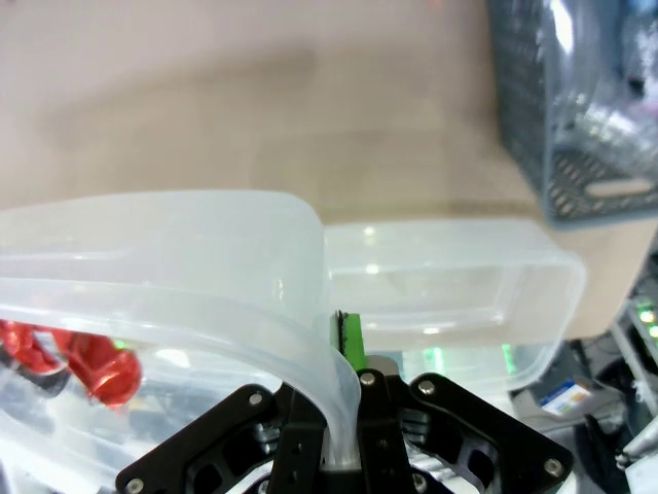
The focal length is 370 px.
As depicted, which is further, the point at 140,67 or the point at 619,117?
the point at 140,67

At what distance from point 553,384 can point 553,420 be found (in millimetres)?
1041

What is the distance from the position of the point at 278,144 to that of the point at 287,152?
12 millimetres

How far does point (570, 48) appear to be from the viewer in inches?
10.45

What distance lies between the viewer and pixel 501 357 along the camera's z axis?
0.475 metres

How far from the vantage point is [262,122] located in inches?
13.28

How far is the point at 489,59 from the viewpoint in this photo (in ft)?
0.941

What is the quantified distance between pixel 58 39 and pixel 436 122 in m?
0.406

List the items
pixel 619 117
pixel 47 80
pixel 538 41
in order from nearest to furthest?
1. pixel 538 41
2. pixel 619 117
3. pixel 47 80

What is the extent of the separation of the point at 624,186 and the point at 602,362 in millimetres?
2351

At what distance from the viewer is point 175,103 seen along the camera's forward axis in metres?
0.325

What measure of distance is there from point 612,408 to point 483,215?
3028 mm

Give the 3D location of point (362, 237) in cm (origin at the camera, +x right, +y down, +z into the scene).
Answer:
(3.6, -1.9, 40.5)

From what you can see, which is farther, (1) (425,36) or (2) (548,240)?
(2) (548,240)

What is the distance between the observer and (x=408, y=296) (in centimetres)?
45.7

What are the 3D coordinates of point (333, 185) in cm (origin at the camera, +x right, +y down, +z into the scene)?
(0.5, -7.0, 37.5)

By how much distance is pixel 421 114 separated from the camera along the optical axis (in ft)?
1.069

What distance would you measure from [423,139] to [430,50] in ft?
0.282

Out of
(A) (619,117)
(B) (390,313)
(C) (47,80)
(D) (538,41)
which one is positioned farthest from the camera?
(B) (390,313)

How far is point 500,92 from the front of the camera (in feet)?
0.964

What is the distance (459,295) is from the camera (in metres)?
0.454

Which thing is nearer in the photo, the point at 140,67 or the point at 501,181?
the point at 140,67

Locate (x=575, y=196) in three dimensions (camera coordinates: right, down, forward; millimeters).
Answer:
(211, -50, 270)
